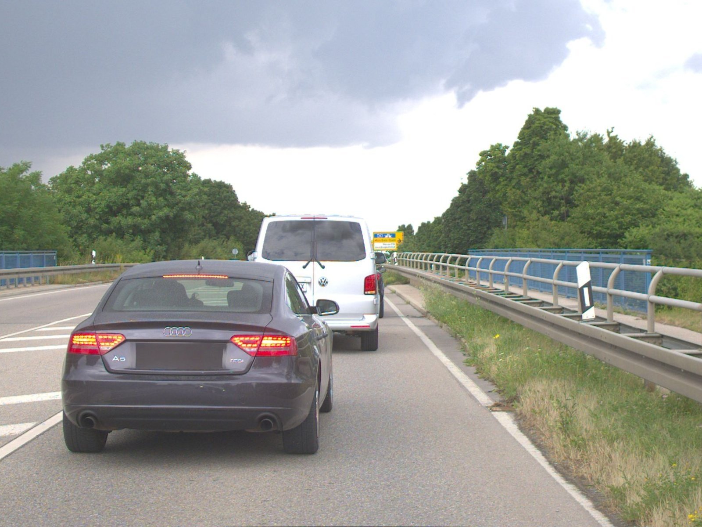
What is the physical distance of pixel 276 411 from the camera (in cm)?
991

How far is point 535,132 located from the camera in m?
66.5

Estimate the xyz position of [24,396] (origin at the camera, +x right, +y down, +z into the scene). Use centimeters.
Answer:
(-326, 132, 1496)

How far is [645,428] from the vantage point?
34.4ft

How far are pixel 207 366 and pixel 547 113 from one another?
57841 mm

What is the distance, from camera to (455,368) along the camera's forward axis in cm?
1892

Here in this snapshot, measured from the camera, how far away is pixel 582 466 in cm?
1034

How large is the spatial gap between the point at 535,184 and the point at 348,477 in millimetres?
56364

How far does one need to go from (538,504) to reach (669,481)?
0.83 m

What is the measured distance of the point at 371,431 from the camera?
12407 mm

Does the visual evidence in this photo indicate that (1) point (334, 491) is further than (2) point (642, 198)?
No

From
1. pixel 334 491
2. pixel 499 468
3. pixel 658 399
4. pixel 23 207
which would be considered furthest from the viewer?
pixel 23 207

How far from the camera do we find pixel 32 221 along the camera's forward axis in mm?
58824

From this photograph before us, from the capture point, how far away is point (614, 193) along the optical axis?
62.0 m

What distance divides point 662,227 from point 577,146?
6342 millimetres

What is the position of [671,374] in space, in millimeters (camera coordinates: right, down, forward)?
(2385, 824, 11218)

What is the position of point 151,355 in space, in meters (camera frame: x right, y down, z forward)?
(-1.33, 0.61, 9.99)

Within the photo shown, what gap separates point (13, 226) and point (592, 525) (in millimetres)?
51301

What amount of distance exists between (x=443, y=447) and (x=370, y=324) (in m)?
9.27

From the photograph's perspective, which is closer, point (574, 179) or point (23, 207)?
point (23, 207)

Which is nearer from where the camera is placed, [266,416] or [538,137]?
[266,416]

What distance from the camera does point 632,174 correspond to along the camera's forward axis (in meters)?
63.5

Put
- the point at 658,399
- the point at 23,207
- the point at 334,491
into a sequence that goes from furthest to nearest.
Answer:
the point at 23,207, the point at 658,399, the point at 334,491
